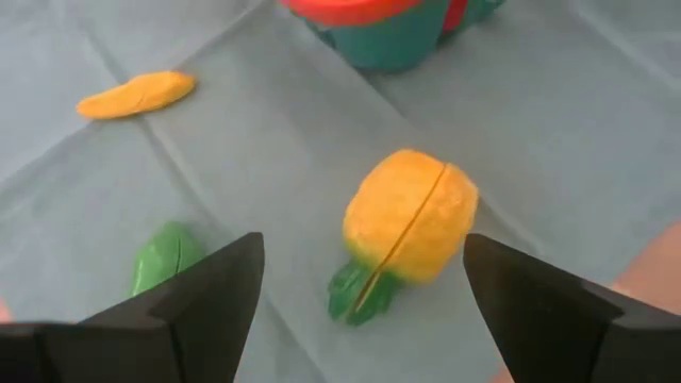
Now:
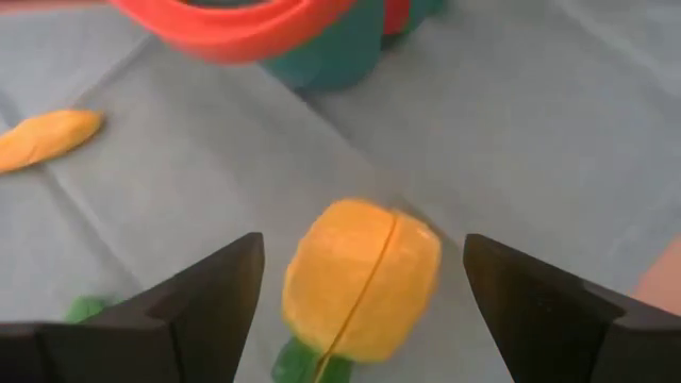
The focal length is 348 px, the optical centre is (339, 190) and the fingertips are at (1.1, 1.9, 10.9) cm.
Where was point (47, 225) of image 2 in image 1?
[142, 164]
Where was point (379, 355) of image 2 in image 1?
[422, 273]
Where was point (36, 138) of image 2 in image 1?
[143, 92]
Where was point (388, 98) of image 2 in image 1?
[438, 84]
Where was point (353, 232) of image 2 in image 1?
[409, 173]
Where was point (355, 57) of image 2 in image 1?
[417, 44]
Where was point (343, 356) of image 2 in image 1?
[392, 270]
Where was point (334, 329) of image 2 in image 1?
[389, 243]
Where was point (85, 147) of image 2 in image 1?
[178, 104]
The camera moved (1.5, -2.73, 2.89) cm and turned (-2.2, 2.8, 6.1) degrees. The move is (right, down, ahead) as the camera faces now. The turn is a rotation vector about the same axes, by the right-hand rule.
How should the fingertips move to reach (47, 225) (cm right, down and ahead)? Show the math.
Match in image 1: (142, 164)
Lens distortion: small
Corrected for the turn = (142, 164) rotated by (2.2, -2.8, -6.1) degrees = (116, 172)
Disparity in x = 116 - 47 = 69 px
Pixels from centre = 116 - 339 = -223 px
Depth = (focal length * move right - pixels from centre * move ahead) / disparity = (348 * 1.5 - (-223) * 2.89) / 69 = (522 - (-644.47)) / 69 = 1166.47 / 69 = 16.9 cm
Right of the camera ≈ -14.4 cm
Down from the camera ≈ 1.7 cm
From the fingertips = (right, down, depth) - fingertips = (-14.4, 1.7, 16.9) - (1.1, 1.9, 10.9) = (-15.5, -0.2, 6.0) cm
Would closing now pinch that exact spot? no
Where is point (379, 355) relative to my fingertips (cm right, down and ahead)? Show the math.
Match in image 1: (422, 273)
Lens distortion: small
Corrected for the turn = (422, 273) rotated by (2.2, -2.8, -6.1) degrees = (411, 250)
Disparity in y = 250 - 355 = -105 px
Pixels from centre = 250 - 190 = 60 px
Depth = (focal length * move down - pixels from centre * move ahead) / disparity = (348 * (-2.73) - 60 * 2.89) / (-105) = (-950.04 - 173.4) / (-105) = -1123.44 / (-105) = 10.7 cm
Right of the camera = (x - centre x) * depth / focal length = (379 - 339) * 10.7 / 348 = 1.2 cm
Down from the camera = (y - centre y) * depth / focal length = (355 - 190) * 10.7 / 348 = 5.1 cm
From the fingertips = (right, down, depth) - fingertips = (1.2, 5.1, 10.7) - (1.1, 1.9, 10.9) = (0.1, 3.2, -0.2) cm
Would closing now pinch that exact spot? no
